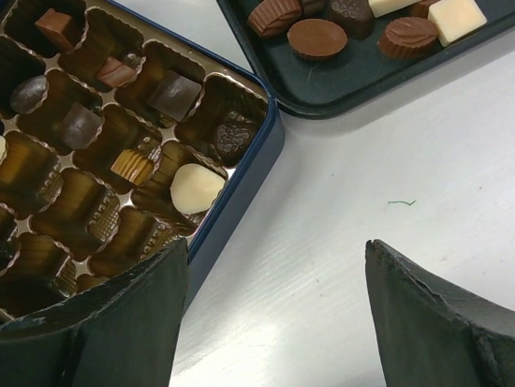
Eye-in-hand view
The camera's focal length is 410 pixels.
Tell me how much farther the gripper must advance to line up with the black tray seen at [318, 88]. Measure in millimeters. ~145 millimeters
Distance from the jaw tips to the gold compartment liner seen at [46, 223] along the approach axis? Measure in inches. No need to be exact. ~2 inches
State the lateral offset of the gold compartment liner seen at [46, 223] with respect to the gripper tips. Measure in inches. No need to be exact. 5 inches left
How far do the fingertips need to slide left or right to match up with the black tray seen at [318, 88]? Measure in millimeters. 27 millimeters right
